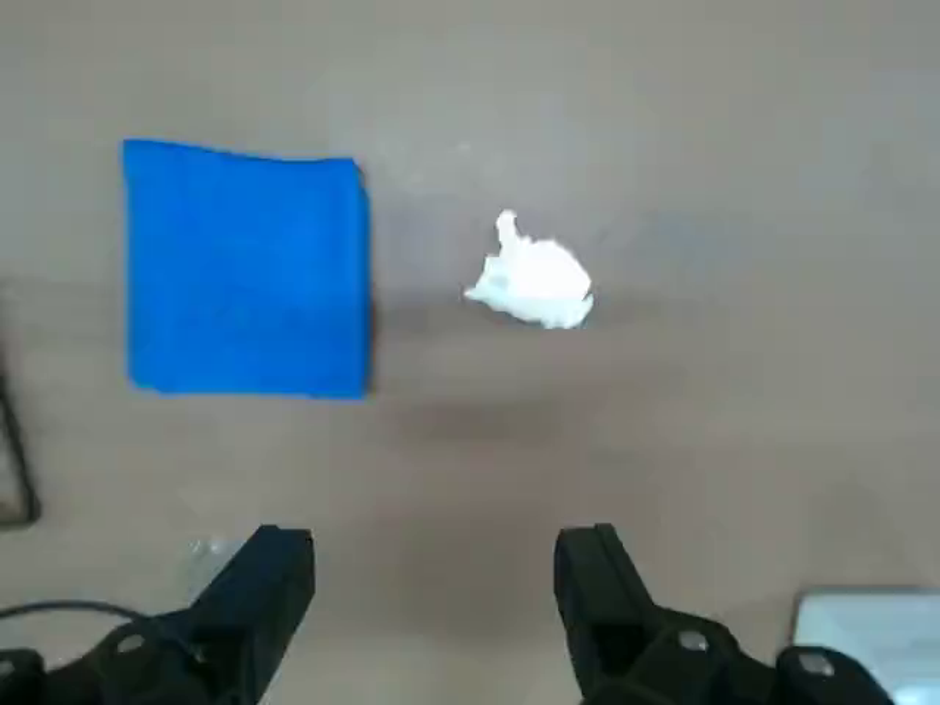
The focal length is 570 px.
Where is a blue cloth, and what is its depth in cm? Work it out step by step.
Position in the image: (250, 246)
Edges: (128, 268), (367, 268)
Size in pixels = 367 - 128 = 239 px
True size ~ 17.6 cm
Distance from the camera = focal length * true size / size in pixels = 570 * 17.6 / 239 = 42.0 cm
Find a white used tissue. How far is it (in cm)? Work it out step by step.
Position in the image: (533, 282)
Edges: (492, 255), (592, 300)
Size in pixels = sqrt((592 - 492)**2 + (300 - 255)**2) = 110 px
True size ~ 8.6 cm
Distance from the camera = focal length * true size / size in pixels = 570 * 8.6 / 110 = 44.6 cm
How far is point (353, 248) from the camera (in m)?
0.425
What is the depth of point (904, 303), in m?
0.472
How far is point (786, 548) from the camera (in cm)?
51.9
